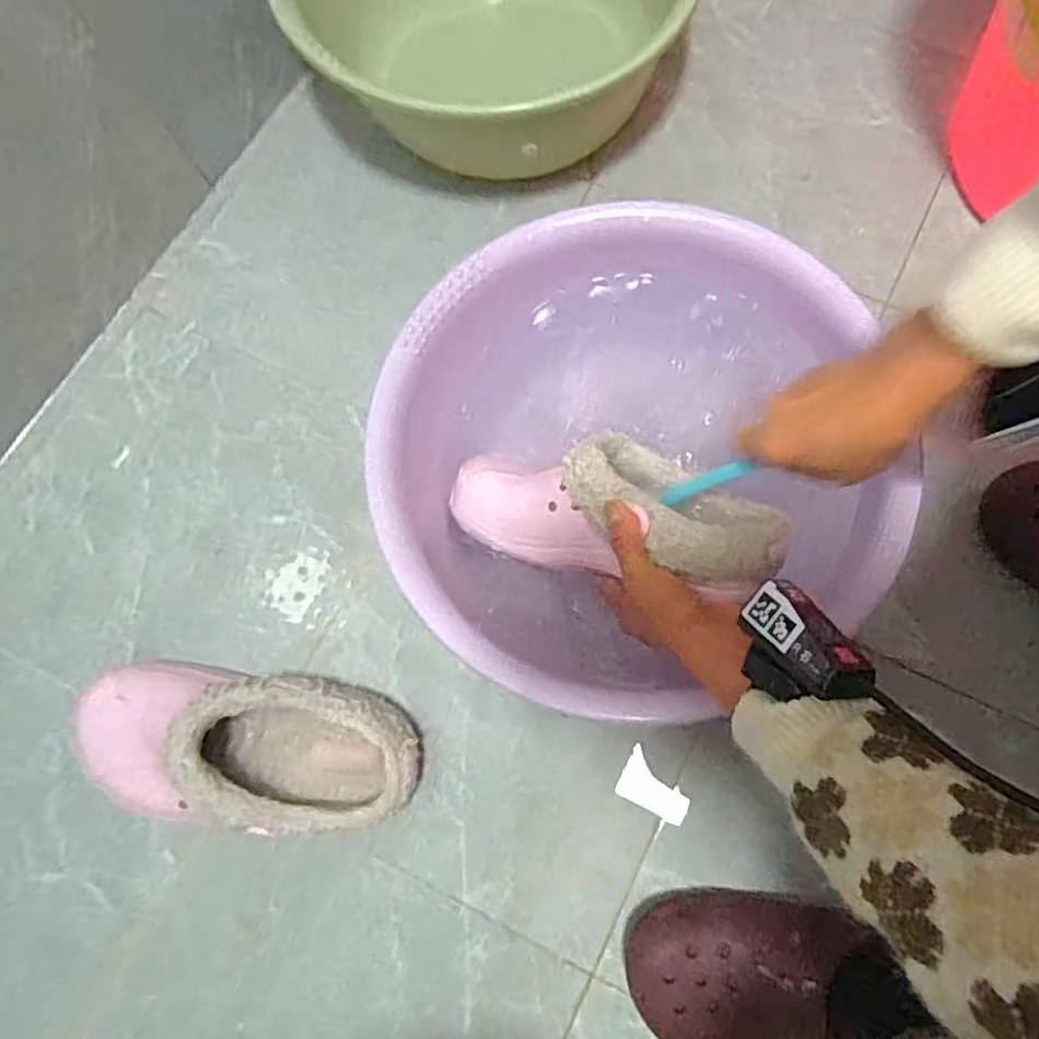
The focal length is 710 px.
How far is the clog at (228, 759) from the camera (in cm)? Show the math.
Opposite edges: (76, 737), (423, 764)
True size ≈ 24.5 cm
Size in the image = √((423 - 76)² + (764 - 737)²) = 348 px
Distance from the camera = focal length · true size / size in the image = 710 · 24.5 / 348 = 50.0 cm
